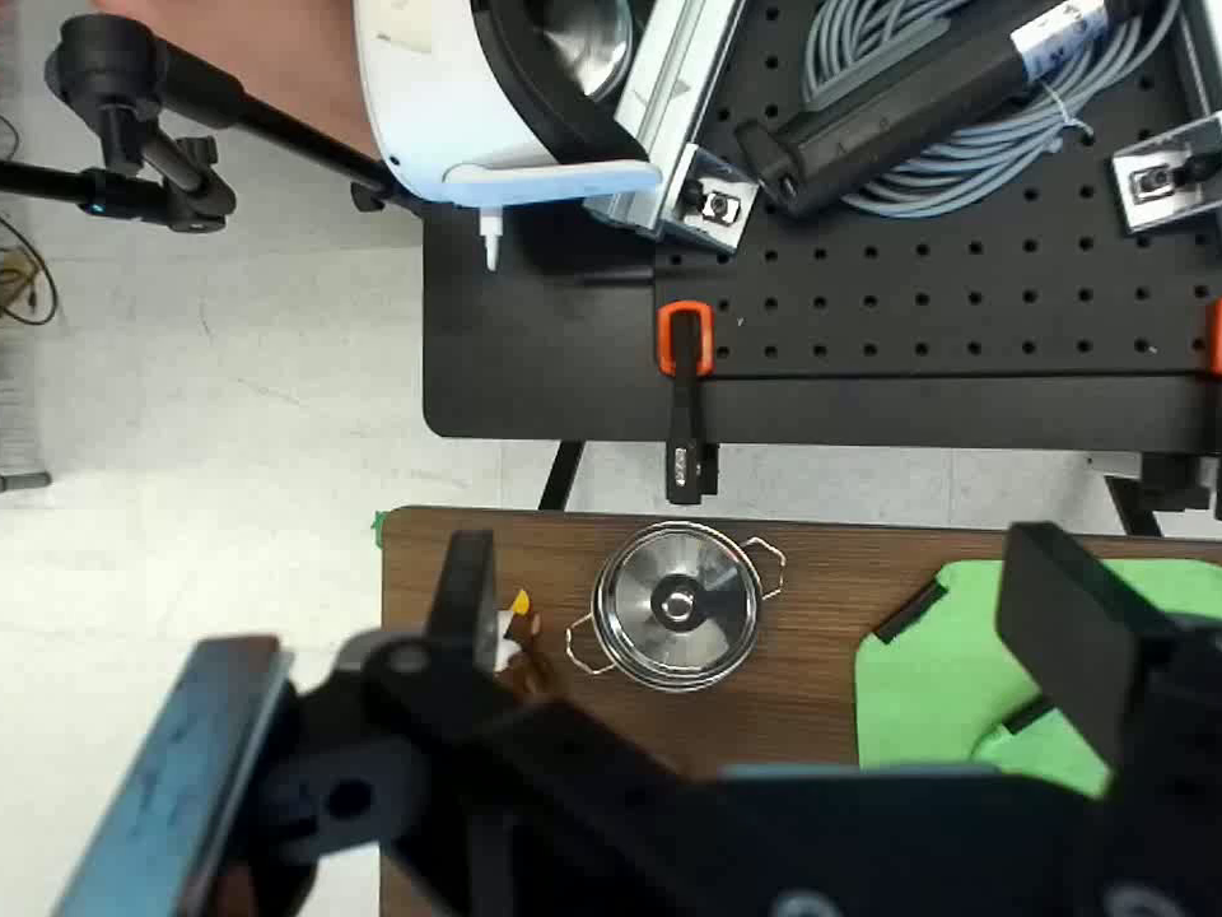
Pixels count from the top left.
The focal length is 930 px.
Query: Quick check: width of the steel pot at [676, 600]? (Unit: cm)
Result: 9.9 centimetres
